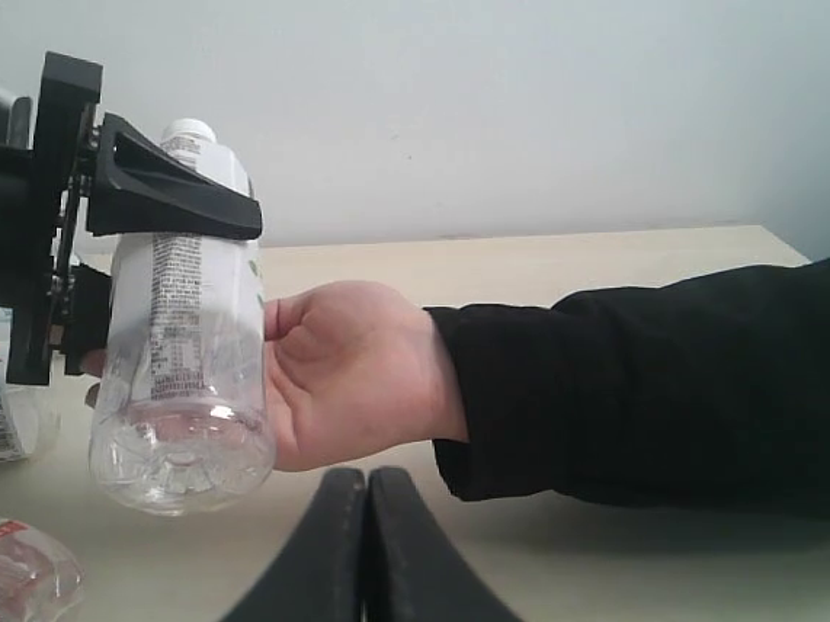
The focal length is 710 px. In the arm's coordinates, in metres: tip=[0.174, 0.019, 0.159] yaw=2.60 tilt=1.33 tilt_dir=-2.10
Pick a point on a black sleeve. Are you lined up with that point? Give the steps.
Black sleeve: at (627, 385)
Where the gripper would land if it went straight down: below the image
Gap right in the image ~ 0.103 m
Gap up in the image ~ 0.146 m
Image right, in the arm's axes = (cos(yaw), sin(yaw)) = (cos(2.60), sin(2.60)) = (-0.857, 0.516)
Image up, in the arm's axes = (-sin(yaw), cos(yaw)) = (-0.516, -0.857)
Move = gap right * image right + gap up * image up = 0.103 * (-0.857, 0.516) + 0.146 * (-0.516, -0.857) = (-0.164, -0.072) m
Goal = tip + move = (0.174, 0.019) + (-0.164, -0.072) = (0.010, -0.053) m
Length of the move = sqrt((-0.164)**2 + (-0.072)**2) = 0.179 m
Lined up (within 0.02 m)? 0.179 >= 0.02, so no
